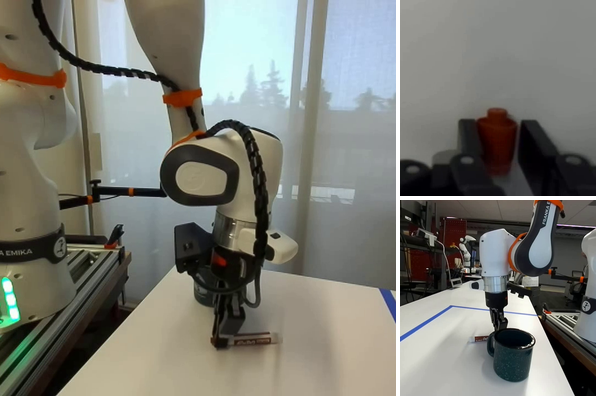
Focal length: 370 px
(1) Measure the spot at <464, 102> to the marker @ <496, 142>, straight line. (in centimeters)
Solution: 2.3 cm
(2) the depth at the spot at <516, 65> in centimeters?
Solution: 17.1 cm
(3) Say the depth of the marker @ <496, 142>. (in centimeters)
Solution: 16.4 cm
